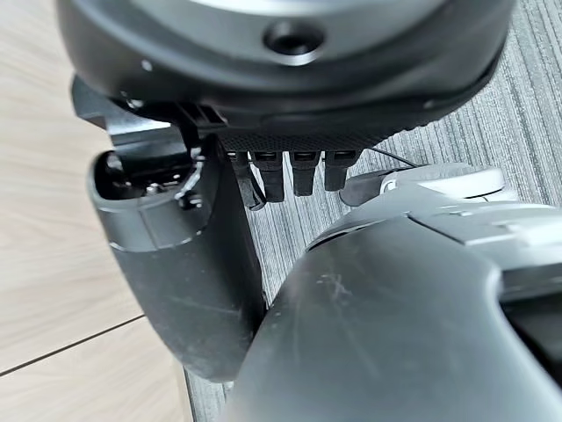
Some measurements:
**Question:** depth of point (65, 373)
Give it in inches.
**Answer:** 17.3 inches.

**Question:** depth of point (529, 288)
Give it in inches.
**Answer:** 2.4 inches.

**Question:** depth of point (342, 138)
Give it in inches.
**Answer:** 2.7 inches.

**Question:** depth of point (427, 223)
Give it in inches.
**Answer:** 4.5 inches.

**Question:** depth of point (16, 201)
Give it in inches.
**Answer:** 17.0 inches.

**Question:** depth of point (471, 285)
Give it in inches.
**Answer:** 2.7 inches.

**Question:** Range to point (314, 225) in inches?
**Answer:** 23.5 inches.

